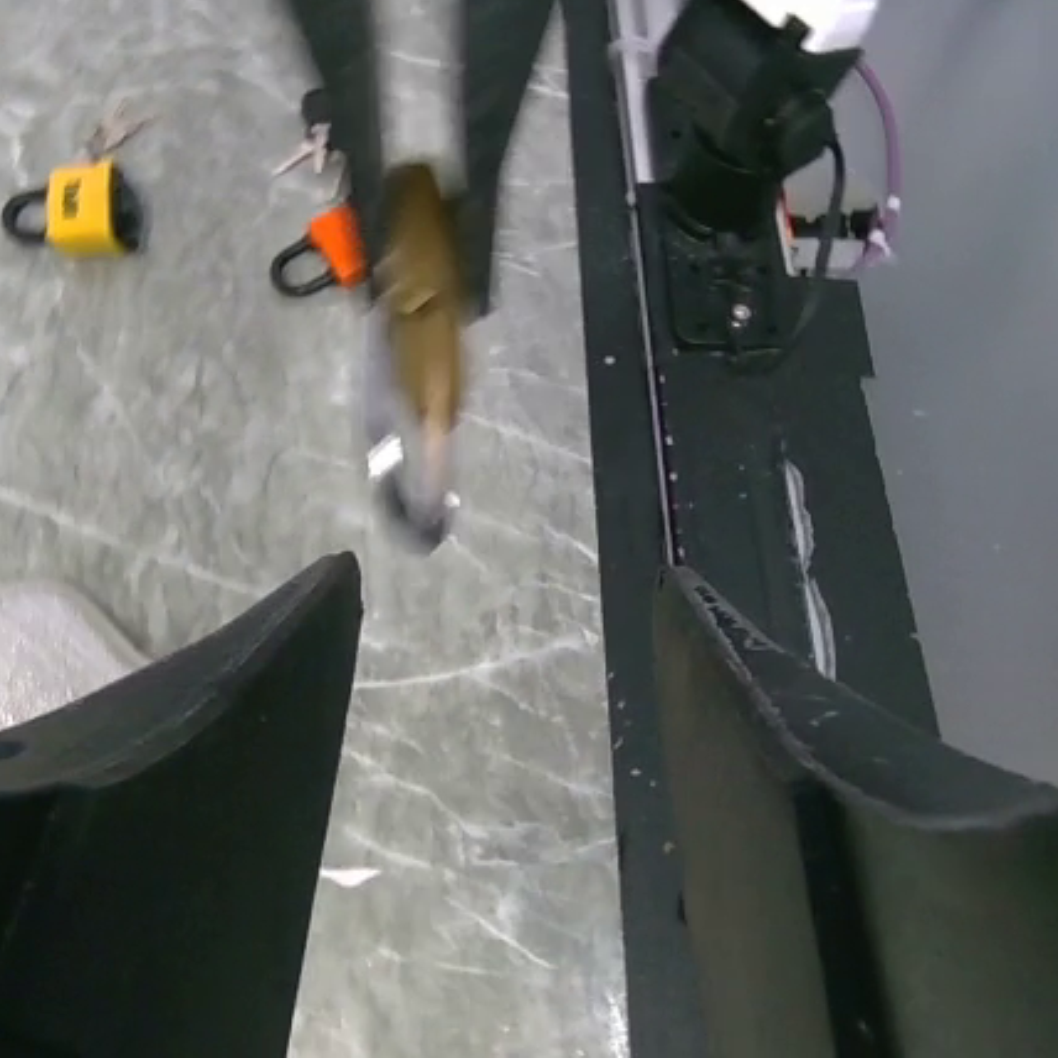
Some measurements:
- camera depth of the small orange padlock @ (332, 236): 51.9 cm
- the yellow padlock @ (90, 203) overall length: 7.3 cm
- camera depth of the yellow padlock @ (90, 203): 50.1 cm
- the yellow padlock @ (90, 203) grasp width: 4.9 cm
